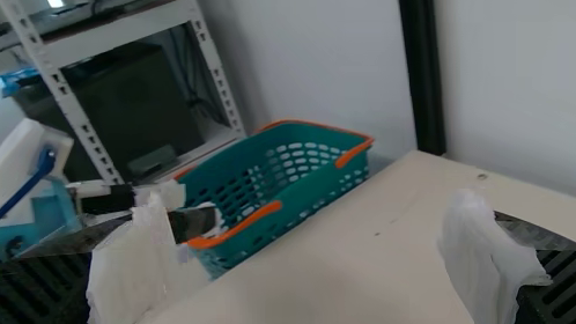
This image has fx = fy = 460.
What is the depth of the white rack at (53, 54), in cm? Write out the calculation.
Actual span ≈ 39.8 cm
Edges: (36, 68), (197, 6)
Span in the image = √((197 - 36)² + (68 - 6)²) = 173 px
Distance from the camera = focal length · actual span / span in the image = 460 · 39.8 / 173 = 105.8 cm
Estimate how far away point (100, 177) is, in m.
1.187
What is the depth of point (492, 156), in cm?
78.3
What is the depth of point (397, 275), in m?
0.606
